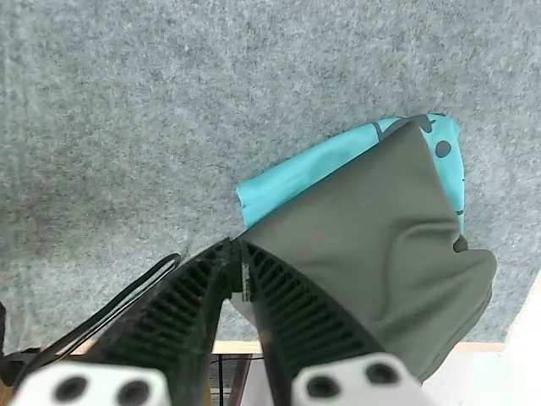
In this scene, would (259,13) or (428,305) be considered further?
(428,305)

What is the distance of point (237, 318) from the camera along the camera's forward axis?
276 mm

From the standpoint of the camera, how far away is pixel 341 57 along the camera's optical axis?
0.746ft

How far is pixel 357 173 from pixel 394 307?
10.0cm

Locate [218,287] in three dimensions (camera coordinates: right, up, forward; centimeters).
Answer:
(-1.4, -2.6, 11.3)

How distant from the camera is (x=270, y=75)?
0.22 m

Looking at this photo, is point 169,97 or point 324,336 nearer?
point 324,336

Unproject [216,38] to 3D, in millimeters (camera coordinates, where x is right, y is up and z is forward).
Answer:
(-27, 87, 210)

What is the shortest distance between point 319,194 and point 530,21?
0.18m

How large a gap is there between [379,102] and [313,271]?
115 mm

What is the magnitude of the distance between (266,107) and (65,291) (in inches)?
6.65

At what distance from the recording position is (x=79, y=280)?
0.790 ft

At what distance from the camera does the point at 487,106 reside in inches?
10.24

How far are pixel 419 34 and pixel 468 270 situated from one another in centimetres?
15.8

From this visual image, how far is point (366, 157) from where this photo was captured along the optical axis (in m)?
0.23

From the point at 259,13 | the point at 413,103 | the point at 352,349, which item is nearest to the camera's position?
the point at 352,349

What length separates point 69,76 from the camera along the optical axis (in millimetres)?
201

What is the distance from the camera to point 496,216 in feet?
0.97

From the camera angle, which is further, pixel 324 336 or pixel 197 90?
pixel 197 90

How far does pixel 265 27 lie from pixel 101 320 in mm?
207

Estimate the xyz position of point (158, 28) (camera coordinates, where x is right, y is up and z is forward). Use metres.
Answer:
(-0.056, 0.089, 0.202)

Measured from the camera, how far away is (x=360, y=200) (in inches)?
9.49

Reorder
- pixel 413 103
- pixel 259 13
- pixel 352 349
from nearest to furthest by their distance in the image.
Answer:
pixel 352 349 → pixel 259 13 → pixel 413 103
